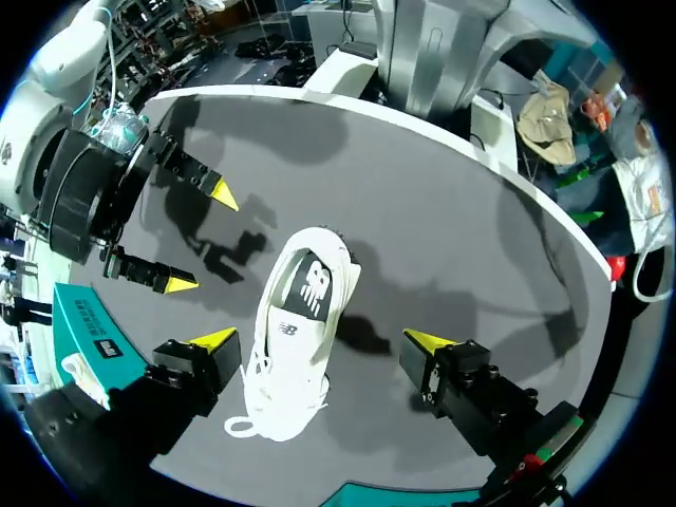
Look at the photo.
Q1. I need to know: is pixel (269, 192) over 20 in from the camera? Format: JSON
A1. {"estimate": false}

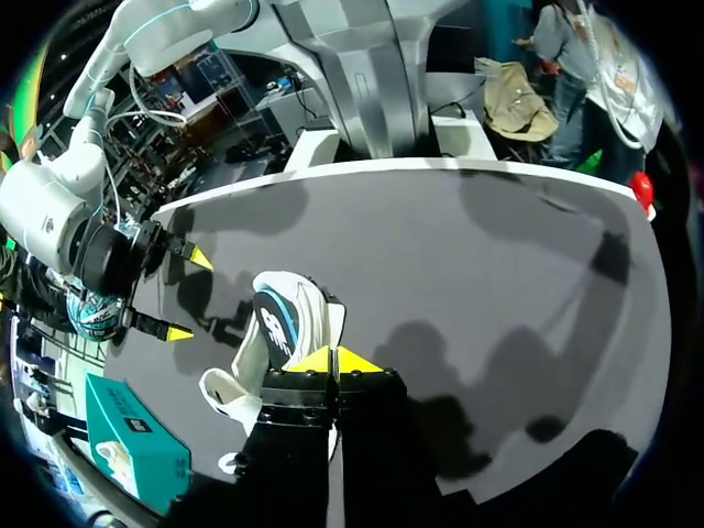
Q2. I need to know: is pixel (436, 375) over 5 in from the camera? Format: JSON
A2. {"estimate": true}

